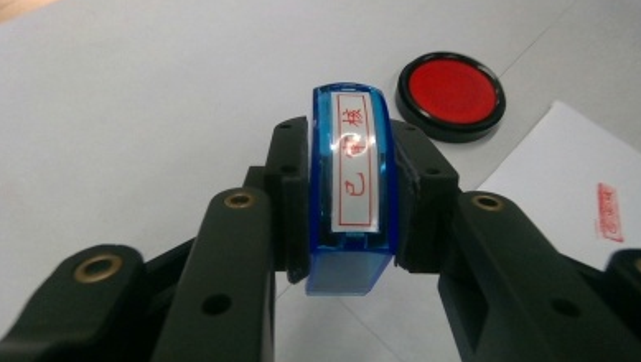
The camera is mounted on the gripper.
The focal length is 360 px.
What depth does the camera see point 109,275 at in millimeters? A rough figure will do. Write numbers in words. Sixty millimetres
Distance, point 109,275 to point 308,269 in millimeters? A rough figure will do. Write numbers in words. Fifty millimetres
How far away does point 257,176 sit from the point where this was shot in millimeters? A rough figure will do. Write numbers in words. Ninety-five millimetres
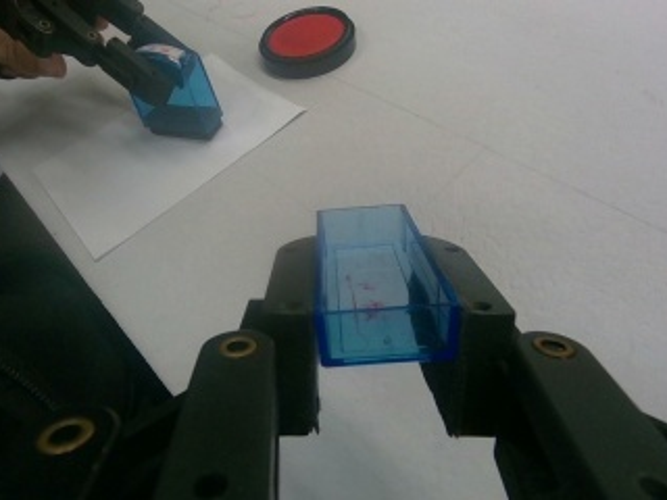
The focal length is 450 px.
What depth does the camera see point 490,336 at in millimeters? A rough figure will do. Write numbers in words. Seventy-five millimetres
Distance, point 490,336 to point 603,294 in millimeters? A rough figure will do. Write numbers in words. One hundred forty-five millimetres
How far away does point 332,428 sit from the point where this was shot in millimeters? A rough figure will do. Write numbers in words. One hundred seventy-six millimetres
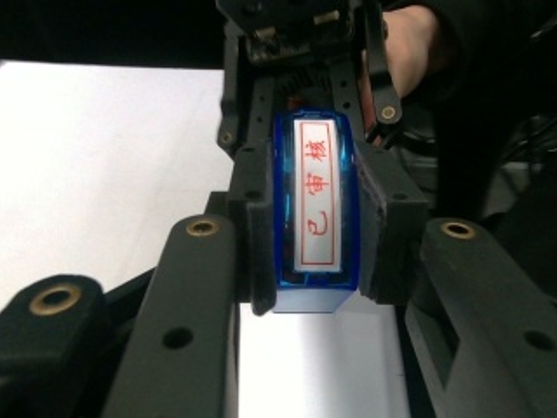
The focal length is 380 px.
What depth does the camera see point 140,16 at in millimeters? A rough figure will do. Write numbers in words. Seven hundred seventy-five millimetres
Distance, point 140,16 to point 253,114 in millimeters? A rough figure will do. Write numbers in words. Seven hundred forty-seven millimetres
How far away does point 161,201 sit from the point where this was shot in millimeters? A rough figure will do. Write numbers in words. Three hundred thirty-nine millimetres
